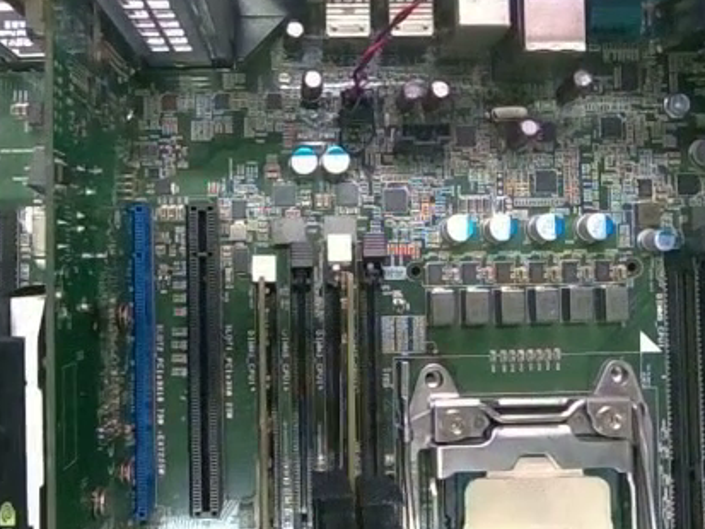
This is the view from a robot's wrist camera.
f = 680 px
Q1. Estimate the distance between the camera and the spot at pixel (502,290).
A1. about 203 millimeters

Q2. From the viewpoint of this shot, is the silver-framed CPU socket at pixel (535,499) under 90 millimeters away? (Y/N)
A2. N

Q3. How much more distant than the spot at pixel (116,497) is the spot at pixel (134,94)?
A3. about 26 millimeters

